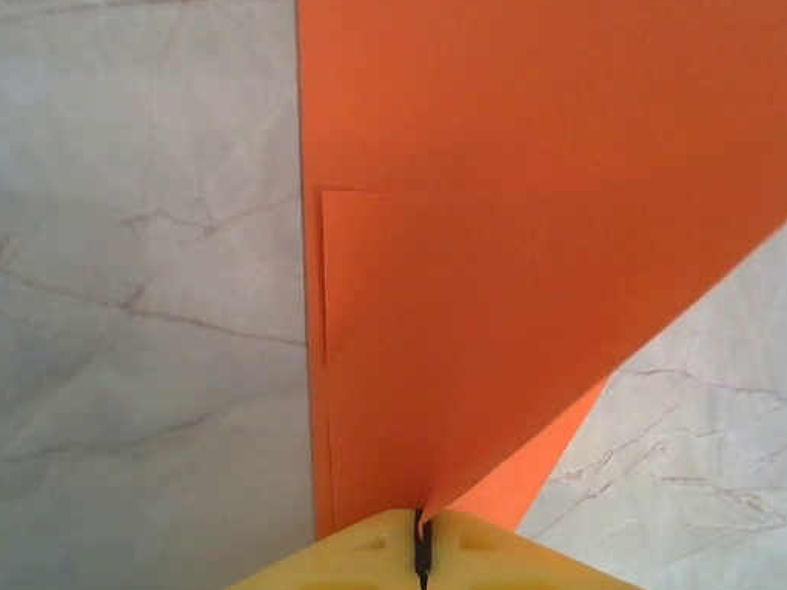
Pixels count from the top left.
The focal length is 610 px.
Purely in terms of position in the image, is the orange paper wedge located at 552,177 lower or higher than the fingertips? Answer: Higher
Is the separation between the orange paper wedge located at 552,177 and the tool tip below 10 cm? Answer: Yes
